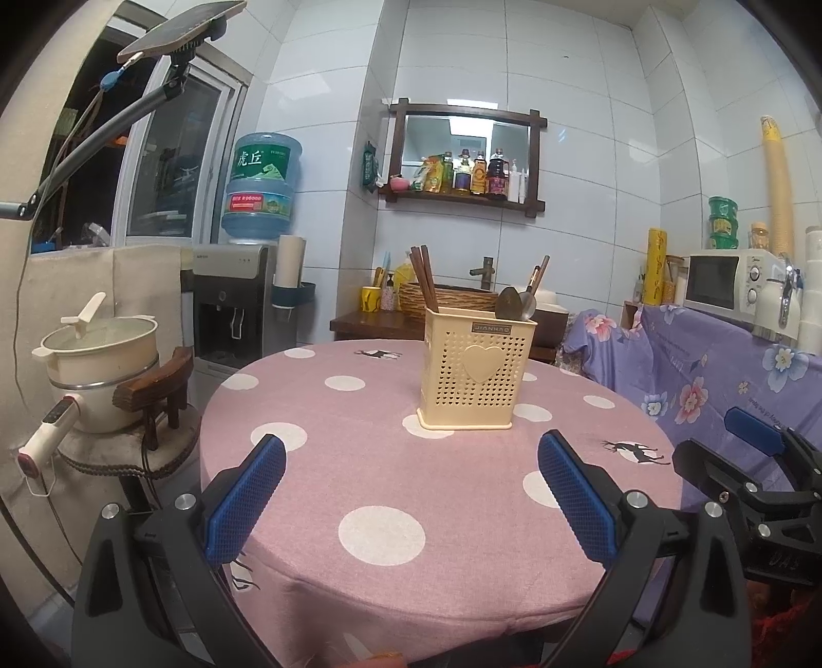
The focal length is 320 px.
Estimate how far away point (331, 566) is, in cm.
18.2
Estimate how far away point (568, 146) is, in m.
1.197
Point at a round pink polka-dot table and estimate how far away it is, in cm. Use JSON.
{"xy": [359, 462], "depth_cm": 31.9}
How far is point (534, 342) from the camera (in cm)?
98.7
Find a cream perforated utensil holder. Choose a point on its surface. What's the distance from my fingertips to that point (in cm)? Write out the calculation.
Where the fingertips would meet: pixel (411, 427), depth ≈ 13.1 cm
Cream perforated utensil holder: pixel (474, 368), depth ≈ 39.3 cm
Forward = object depth - fingertip depth = 39.3 - 13.1 = 26.2 cm
Right of the fingertips ≈ 8.0 cm
Down from the fingertips ≈ -0.5 cm
Total distance = √(forward² + right² + down²) = √(26.2² + 8.0² + (-0.5)²) = 27.4 cm
